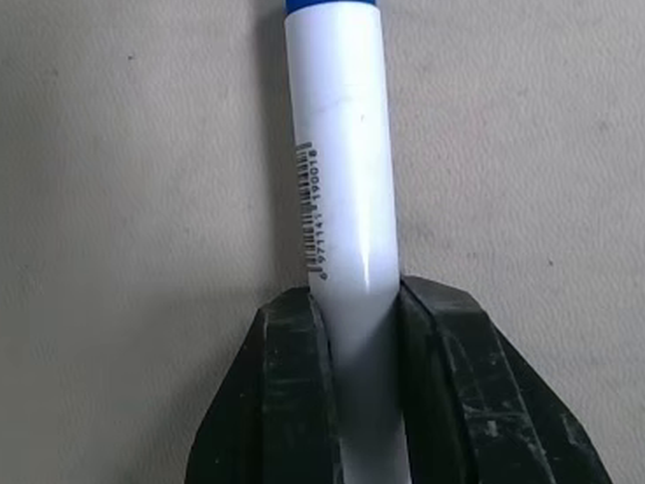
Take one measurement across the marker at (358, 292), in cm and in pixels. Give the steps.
True size: about 1.1 cm
Endpoints: (312, 296), (398, 290)
Size in pixels = sqrt((398 - 312)^2 + (296 - 290)^2) = 86 px
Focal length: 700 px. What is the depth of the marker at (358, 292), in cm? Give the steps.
Depth = focal length * true size / size in pixels = 700 * 1.1 / 86 = 9.0 cm
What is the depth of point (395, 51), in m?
0.109
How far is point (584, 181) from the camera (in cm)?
10.9
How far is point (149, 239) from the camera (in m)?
0.109
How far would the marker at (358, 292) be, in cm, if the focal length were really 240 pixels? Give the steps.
Depth = focal length * true size / size in pixels = 240 * 1.1 / 86 = 3.1 cm
